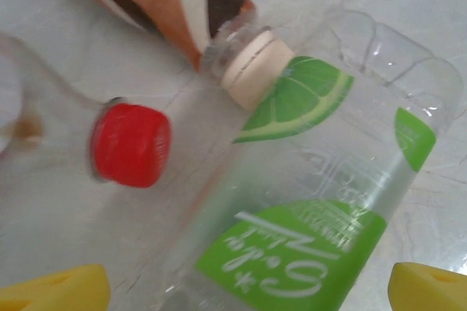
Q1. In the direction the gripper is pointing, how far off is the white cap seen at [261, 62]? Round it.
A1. Roughly 6cm

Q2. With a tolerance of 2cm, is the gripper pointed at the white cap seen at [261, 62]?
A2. No

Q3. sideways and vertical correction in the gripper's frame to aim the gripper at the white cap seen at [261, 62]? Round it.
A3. Right by 1cm; up by 6cm

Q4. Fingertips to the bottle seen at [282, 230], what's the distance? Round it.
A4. Roughly 2cm

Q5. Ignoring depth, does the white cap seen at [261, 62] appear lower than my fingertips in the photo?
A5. No

